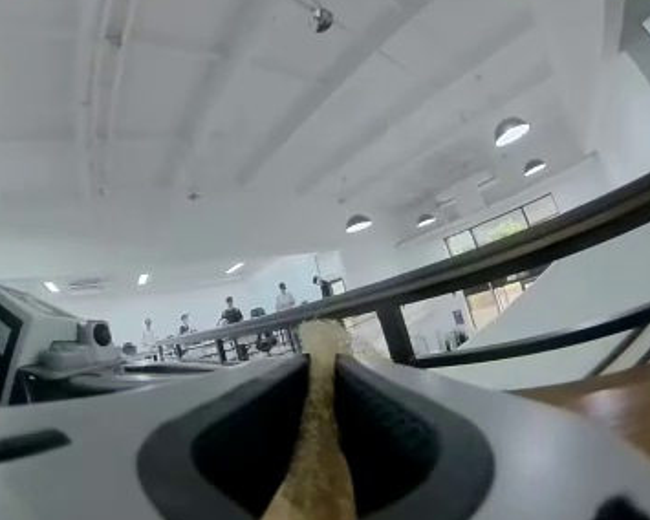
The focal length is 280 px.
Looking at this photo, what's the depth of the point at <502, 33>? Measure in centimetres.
~261 centimetres.
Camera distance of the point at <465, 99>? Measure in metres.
~3.78 metres.
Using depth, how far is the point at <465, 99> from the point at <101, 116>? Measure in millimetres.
~5196 millimetres.
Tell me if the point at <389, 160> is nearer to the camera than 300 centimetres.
No.
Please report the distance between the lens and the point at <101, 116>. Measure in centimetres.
~230 centimetres.
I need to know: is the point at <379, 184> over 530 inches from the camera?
No.
